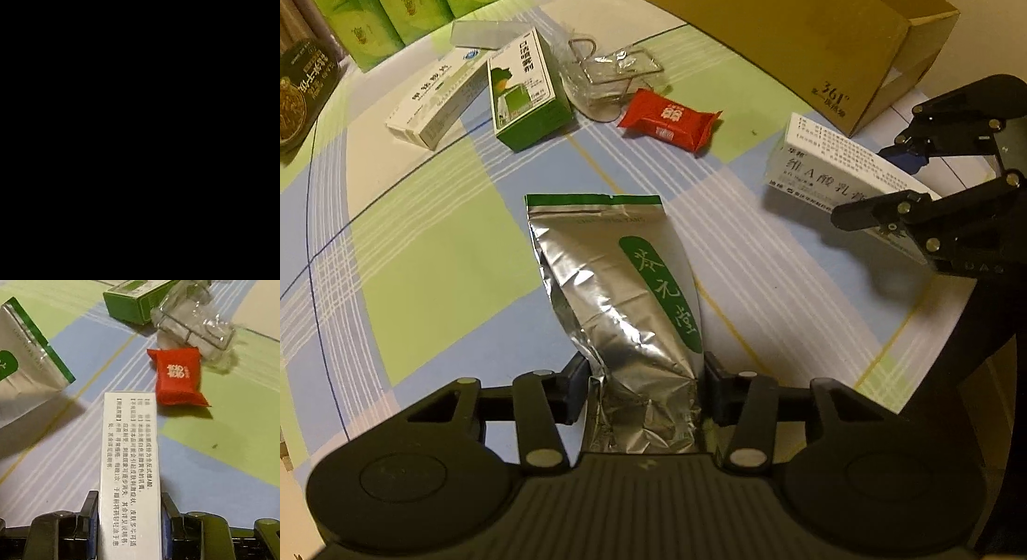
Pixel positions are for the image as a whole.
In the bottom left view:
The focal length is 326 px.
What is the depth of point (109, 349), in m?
0.30
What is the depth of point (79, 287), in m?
0.37
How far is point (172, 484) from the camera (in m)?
0.22
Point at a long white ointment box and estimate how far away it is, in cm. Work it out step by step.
Position in the image: (129, 469)
Edge pixels: (98, 490), (160, 490)
Span in pixels = 160 − 98 = 62 px
Actual span ≈ 2.4 cm
Depth = focal length × actual span / span in pixels = 326 × 2.4 / 62 = 12.6 cm
